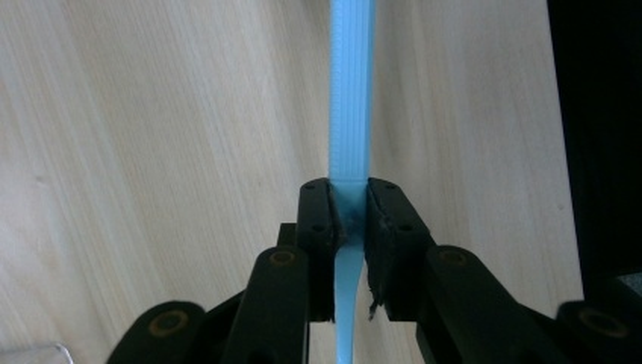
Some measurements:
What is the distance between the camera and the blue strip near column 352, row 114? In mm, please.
84
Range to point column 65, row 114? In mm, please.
147
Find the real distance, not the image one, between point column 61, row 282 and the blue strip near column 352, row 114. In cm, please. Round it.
17
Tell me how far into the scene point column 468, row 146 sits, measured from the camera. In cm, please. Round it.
14
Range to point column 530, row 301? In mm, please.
149
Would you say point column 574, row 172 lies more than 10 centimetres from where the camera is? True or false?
True.
